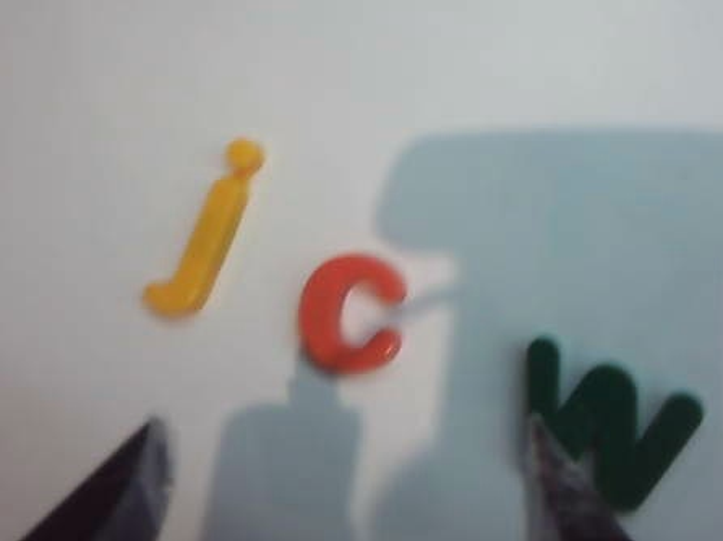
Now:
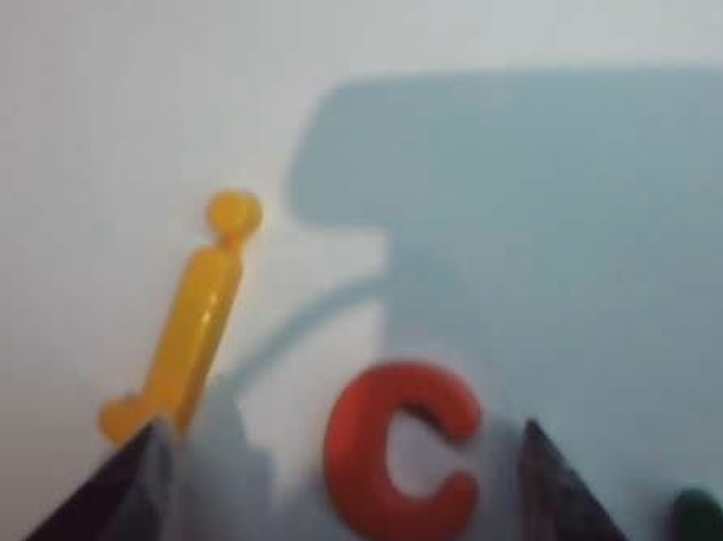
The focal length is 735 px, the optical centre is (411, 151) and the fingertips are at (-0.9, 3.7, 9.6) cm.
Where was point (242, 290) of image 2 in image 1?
[249, 209]
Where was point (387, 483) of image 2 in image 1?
[339, 334]
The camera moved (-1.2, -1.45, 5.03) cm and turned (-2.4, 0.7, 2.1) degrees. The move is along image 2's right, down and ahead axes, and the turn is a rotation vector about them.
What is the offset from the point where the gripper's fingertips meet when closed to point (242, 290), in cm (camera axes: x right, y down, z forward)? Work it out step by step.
In image 1: (249, 209)
Lens distortion: small
Corrected for the turn = (249, 209) rotated by (2.4, -0.7, -2.1) degrees = (242, 184)
Shift in y = 184 - 290 = -106 px
Pixels from centre = 184 - 151 = 33 px
Depth = (focal length * move down - pixels from centre * move ahead) / shift = (735 * (-1.45) - 33 * 5.03) / (-106) = (-1065.75 - 165.99) / (-106) = -1231.74 / (-106) = 11.6 cm
Right of the camera = (x - centre x) * depth / focal length = (242 - 411) * 11.6 / 735 = -2.7 cm
Down from the camera = (y - centre y) * depth / focal length = (290 - 151) * 11.6 / 735 = 2.2 cm
From the fingertips = (right, down, depth) - fingertips = (-2.7, 2.2, 11.6) - (-0.9, 3.7, 9.6) = (-1.8, -1.5, 2.0) cm
Between the fingers? no
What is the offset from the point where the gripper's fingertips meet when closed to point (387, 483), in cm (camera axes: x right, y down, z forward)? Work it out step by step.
In image 1: (339, 334)
Lens distortion: small
Corrected for the turn = (339, 334) rotated by (2.4, -0.7, -2.1) degrees = (337, 304)
Shift in y = 304 - 483 = -179 px
Pixels from centre = 304 - 151 = 153 px
Depth = (focal length * move down - pixels from centre * move ahead) / shift = (735 * (-1.45) - 153 * 5.03) / (-179) = (-1065.75 - 769.59) / (-179) = -1835.34 / (-179) = 10.3 cm
Right of the camera = (x - centre x) * depth / focal length = (387 - 411) * 10.3 / 735 = -0.3 cm
Down from the camera = (y - centre y) * depth / focal length = (483 - 151) * 10.3 / 735 = 4.7 cm
From the fingertips = (right, down, depth) - fingertips = (-0.3, 4.7, 10.3) - (-0.9, 3.7, 9.6) = (0.6, 1.0, 0.7) cm
Between the fingers? maybe
